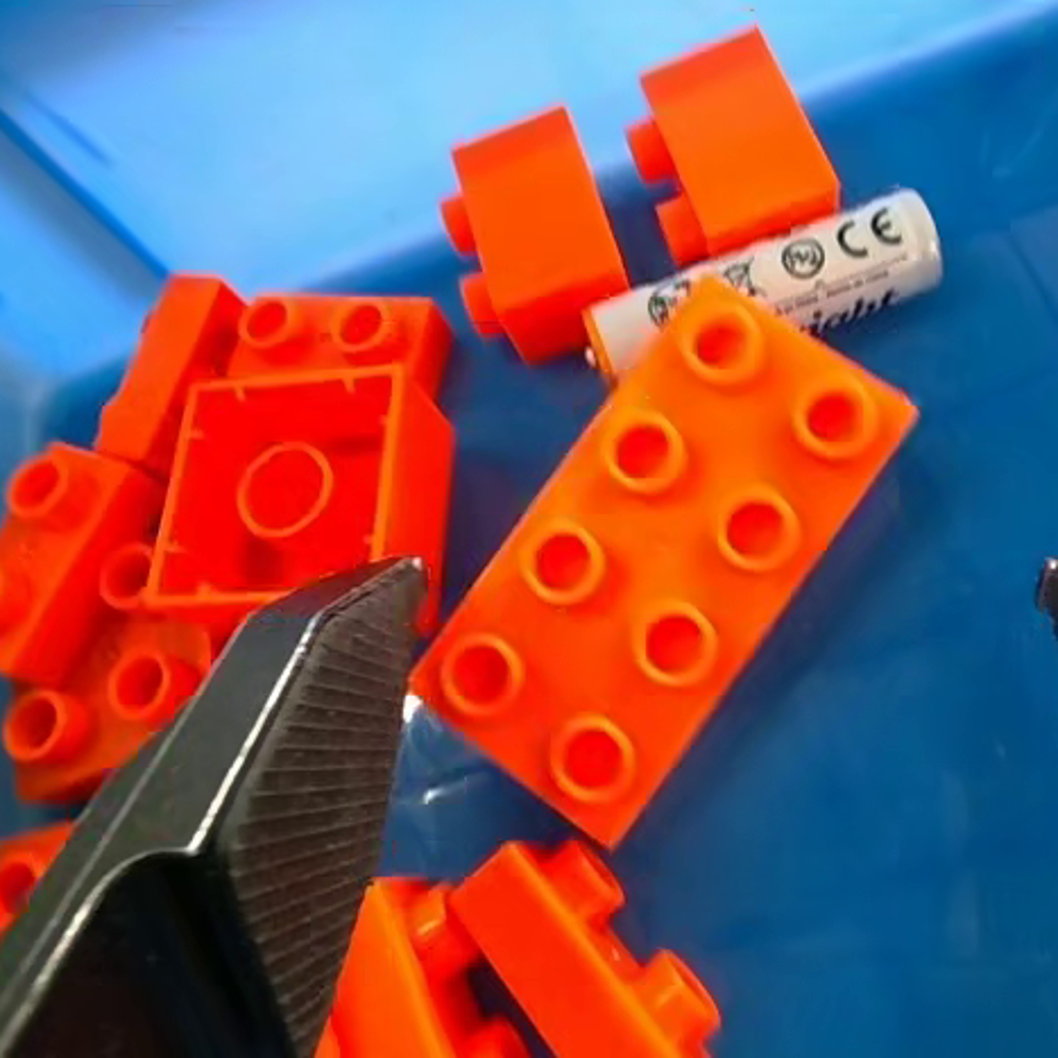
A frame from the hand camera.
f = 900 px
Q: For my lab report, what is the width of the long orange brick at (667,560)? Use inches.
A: 1.2 in
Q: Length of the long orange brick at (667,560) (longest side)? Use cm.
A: 6.1 cm
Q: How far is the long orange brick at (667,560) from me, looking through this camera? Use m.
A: 0.105 m
